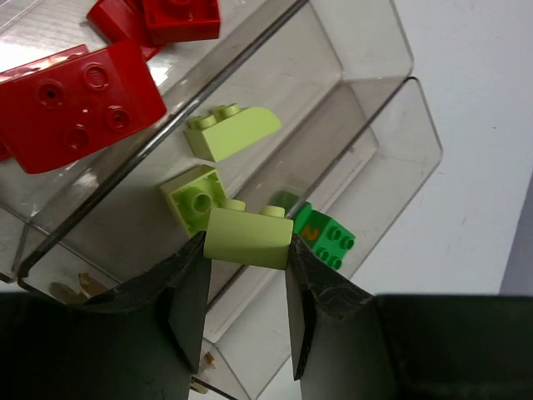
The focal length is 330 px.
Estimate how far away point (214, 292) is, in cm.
17.4
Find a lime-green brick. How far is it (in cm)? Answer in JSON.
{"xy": [195, 192], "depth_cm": 18.8}
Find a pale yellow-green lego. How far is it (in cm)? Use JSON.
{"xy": [241, 237], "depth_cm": 13.0}
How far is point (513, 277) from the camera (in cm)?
54.3
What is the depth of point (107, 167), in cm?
18.2
